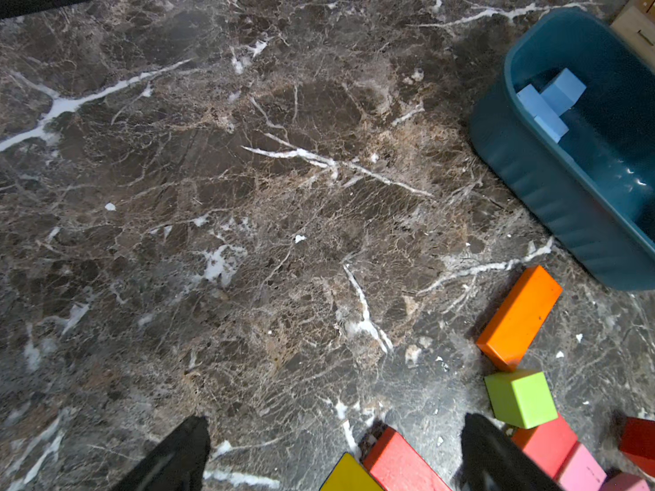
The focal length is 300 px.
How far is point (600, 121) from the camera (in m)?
0.319
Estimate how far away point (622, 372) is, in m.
0.265
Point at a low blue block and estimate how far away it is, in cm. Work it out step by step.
Location: (564, 91)
Edges: (551, 81), (574, 103)
Apparent span = √((574 − 551)² + (103 − 81)²) = 32 px
True span ≈ 3.1 cm
Depth = focal length × true span ÷ apparent span = 300 × 3.1 ÷ 32 = 29.1 cm
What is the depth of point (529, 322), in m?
0.242
